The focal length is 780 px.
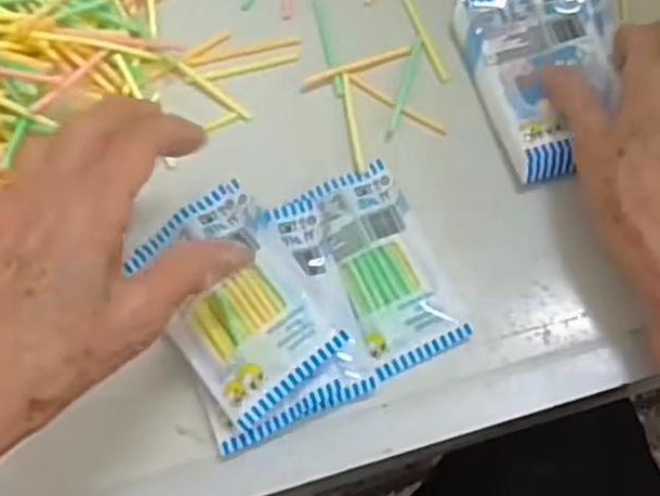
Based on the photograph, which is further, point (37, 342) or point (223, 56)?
point (223, 56)

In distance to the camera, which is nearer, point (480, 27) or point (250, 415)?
point (250, 415)

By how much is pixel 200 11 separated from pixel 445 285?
8.31 inches

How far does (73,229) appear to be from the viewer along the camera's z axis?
11.34 inches

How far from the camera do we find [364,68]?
43.6 cm

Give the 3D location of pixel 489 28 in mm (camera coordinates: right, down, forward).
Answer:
(89, -120, 429)

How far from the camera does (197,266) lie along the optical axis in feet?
1.05

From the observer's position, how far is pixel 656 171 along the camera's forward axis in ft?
1.08

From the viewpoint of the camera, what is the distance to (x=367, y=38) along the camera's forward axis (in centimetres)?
44.3

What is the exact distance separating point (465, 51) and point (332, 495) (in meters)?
0.69

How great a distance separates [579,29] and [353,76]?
12.7cm

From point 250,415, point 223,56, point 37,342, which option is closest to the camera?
point 37,342

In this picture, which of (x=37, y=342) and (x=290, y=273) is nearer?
(x=37, y=342)

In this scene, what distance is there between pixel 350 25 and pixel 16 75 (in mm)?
172

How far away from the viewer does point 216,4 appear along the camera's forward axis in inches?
18.18

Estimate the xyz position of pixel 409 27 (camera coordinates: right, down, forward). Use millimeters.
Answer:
(47, -122, 443)

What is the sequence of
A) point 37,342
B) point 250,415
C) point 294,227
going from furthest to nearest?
point 294,227 > point 250,415 > point 37,342

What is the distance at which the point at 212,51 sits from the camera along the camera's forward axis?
45.0 cm

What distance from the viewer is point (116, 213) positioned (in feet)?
0.97

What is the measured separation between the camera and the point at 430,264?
388 mm

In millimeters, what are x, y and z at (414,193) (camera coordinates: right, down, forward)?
(46, -28, 404)

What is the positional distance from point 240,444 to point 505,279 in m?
0.15

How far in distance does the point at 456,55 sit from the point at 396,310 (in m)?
0.15
